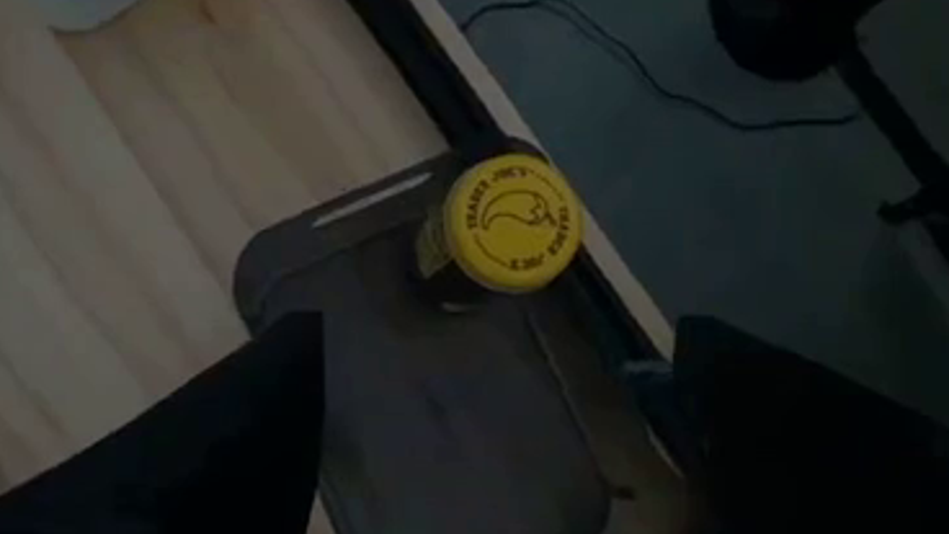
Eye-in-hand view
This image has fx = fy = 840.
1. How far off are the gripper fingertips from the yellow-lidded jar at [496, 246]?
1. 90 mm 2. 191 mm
2.
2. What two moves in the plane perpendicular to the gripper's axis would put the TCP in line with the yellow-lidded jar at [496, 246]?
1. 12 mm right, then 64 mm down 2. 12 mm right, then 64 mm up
1.
